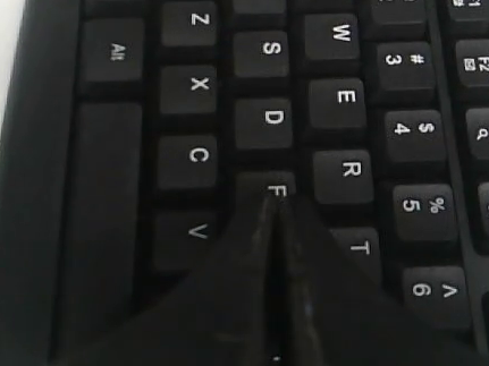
Is the gripper pointing at the keyboard near <310, 28> tightly enough, meaning within 1 in? (yes/no)

no

What forward advance puts the fingertips level with the keyboard near <310, 28>? Measure in inches. Round it.

2

